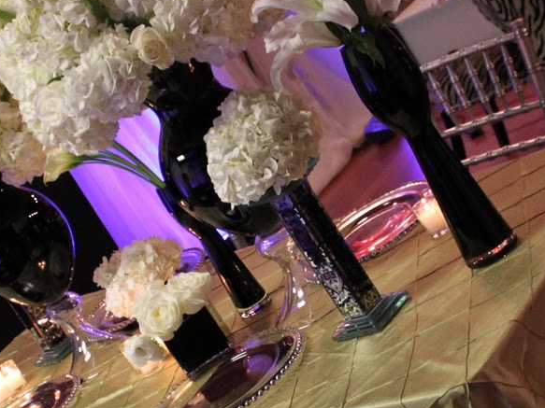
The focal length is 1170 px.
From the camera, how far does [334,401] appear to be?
1.66m

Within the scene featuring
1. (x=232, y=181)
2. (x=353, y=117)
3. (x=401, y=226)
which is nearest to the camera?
(x=232, y=181)

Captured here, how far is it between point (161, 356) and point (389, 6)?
837mm

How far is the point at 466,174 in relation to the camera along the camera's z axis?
175 cm

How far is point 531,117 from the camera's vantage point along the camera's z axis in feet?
15.5

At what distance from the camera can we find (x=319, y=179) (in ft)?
18.8

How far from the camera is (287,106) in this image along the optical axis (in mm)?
1701

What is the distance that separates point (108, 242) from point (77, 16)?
2.91m

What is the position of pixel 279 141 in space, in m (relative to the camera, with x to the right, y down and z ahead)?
(0.01, -0.09, 1.68)

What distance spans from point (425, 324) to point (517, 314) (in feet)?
0.59

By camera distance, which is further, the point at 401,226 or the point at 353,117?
the point at 353,117

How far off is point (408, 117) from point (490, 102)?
0.99 metres

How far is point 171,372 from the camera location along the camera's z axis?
216cm

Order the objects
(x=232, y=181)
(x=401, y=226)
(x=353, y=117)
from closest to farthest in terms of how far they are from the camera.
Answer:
(x=232, y=181) < (x=401, y=226) < (x=353, y=117)

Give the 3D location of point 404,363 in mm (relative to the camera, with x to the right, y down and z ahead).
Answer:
(184, 224, 1633)

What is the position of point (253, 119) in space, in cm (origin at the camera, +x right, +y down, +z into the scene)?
(-3, -12, 167)

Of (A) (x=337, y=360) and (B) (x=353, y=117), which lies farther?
(B) (x=353, y=117)

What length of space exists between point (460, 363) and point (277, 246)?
54 cm

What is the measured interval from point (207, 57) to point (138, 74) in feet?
0.38

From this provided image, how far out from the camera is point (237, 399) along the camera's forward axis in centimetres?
183

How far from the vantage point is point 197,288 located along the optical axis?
6.44 feet

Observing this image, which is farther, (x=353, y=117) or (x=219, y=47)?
(x=353, y=117)

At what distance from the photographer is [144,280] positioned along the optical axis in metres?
2.11
